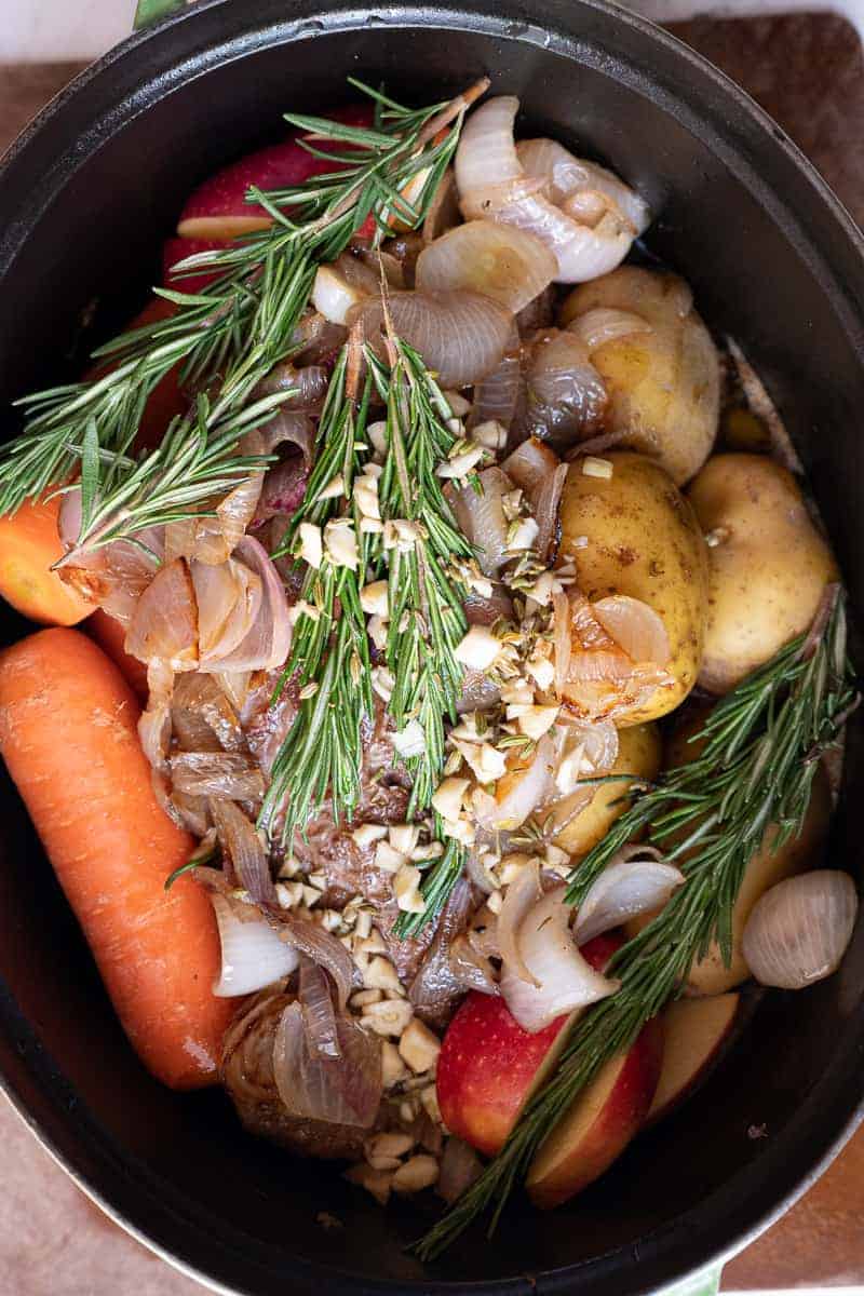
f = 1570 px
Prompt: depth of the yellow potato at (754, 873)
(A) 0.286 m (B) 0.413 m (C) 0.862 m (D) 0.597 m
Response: B

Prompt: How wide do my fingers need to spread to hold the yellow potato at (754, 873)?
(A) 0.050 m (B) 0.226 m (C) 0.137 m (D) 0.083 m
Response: A

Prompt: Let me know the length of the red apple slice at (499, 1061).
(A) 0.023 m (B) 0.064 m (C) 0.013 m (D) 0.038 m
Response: B

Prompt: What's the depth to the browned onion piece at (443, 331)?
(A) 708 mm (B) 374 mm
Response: B

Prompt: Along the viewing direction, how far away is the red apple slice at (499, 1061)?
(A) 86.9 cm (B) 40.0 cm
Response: B

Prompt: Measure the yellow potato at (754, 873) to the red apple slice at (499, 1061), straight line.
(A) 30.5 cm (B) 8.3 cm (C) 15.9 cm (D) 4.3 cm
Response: B

